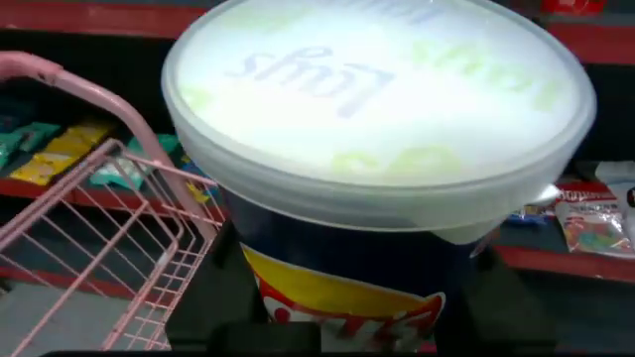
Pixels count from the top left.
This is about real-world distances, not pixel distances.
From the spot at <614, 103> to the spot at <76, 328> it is 1.572 m.
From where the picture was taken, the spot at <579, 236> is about 0.646 m away.
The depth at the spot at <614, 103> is 0.720 m.
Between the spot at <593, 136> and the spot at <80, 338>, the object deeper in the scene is the spot at <80, 338>.
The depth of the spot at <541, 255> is 0.634 m.
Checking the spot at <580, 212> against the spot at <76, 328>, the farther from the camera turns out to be the spot at <76, 328>.
